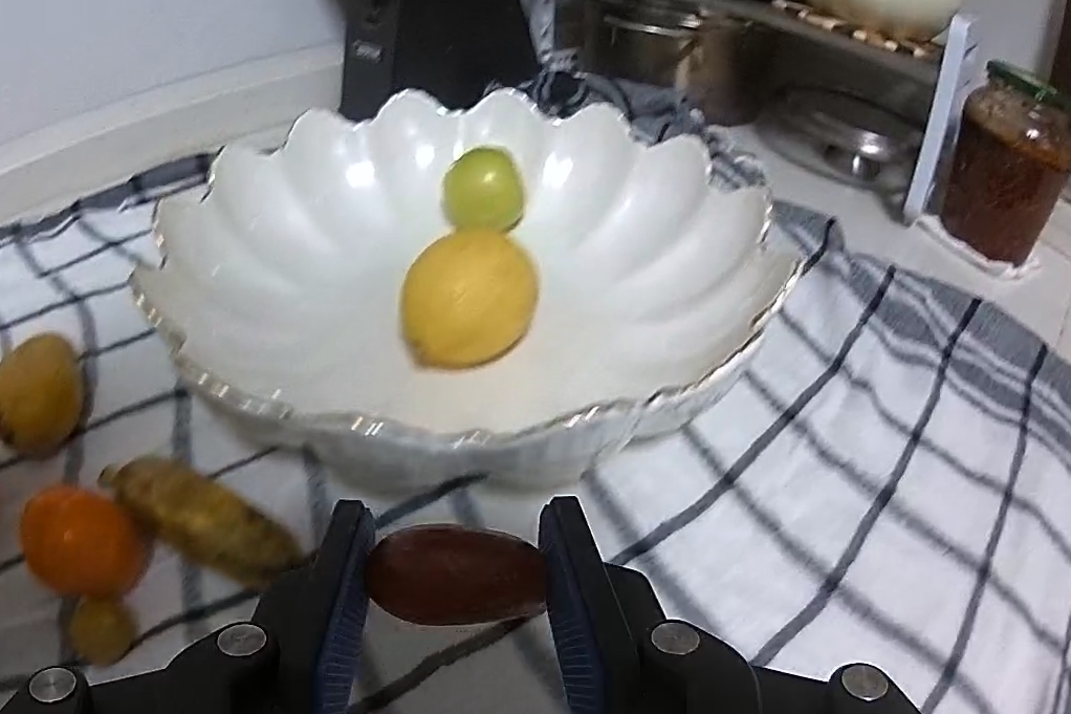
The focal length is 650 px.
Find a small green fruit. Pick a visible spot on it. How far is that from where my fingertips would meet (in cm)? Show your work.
Where the fingertips would meet: at (460, 524), depth ≈ 12.9 cm
Small green fruit: at (483, 190), depth ≈ 34.5 cm
Ahead = object depth − fingertip depth = 34.5 − 12.9 = 21.6 cm
Right of the fingertips ≈ 1.4 cm
Down from the fingertips ≈ -12.1 cm
Distance = √(ahead² + right² + down²) = √(21.6² + 1.4² + (-12.1)²) = 24.8 cm
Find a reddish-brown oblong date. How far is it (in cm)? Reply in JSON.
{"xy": [457, 578], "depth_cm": 10.8}
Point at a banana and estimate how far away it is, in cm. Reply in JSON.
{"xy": [211, 518], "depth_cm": 20.1}
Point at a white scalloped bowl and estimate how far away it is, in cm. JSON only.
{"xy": [656, 214], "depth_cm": 33.6}
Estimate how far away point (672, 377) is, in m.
0.26
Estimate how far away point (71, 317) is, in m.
0.33
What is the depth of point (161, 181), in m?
0.44
